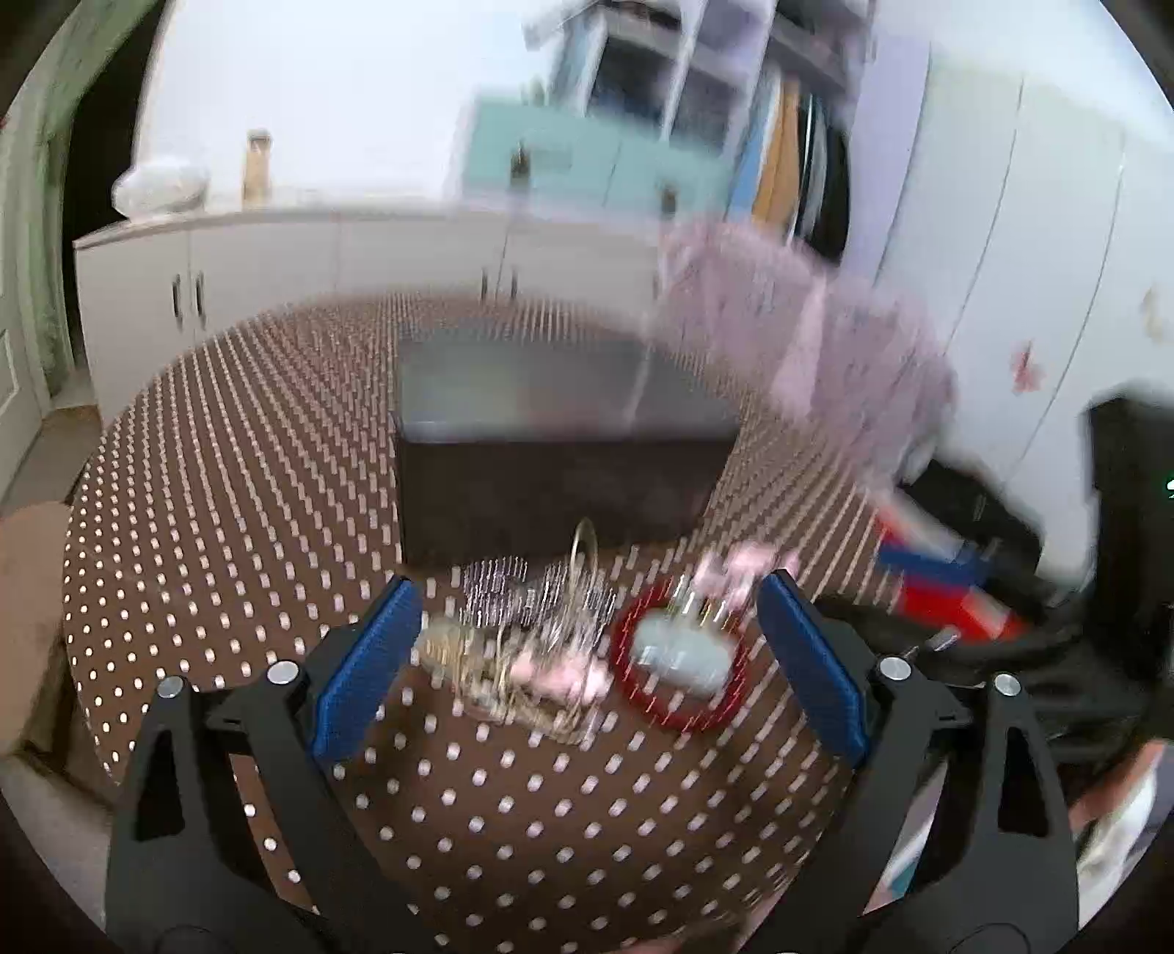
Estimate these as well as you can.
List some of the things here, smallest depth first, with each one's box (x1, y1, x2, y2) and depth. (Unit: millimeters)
1. pink hair clip: [510, 649, 610, 704], 138 mm
2. dark brown box: [395, 333, 740, 567], 147 mm
3. white cabinet: [190, 218, 339, 337], 698 mm
4. small wooden bottle: [242, 130, 271, 206], 813 mm
5. white cabinet: [337, 213, 506, 296], 891 mm
6. pink sheer fabric: [652, 221, 955, 481], 893 mm
7. white cabinet: [497, 220, 657, 332], 1058 mm

